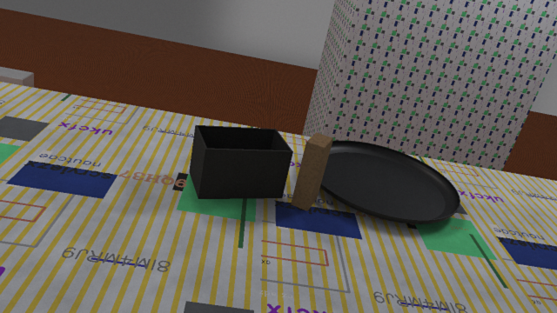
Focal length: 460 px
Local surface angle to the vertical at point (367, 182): 90 deg
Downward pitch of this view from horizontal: 25 deg
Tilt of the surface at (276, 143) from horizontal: 89 deg
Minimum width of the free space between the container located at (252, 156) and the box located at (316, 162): 1.6 cm
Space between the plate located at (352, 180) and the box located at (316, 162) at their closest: 0.8 cm
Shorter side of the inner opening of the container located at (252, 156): 6.7 cm
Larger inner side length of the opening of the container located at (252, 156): 11.3 cm
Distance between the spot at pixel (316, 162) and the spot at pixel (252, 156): 8.2 cm
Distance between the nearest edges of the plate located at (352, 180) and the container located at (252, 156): 5.5 cm
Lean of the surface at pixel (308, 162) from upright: 0 deg
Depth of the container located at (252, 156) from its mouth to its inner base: 7.1 cm
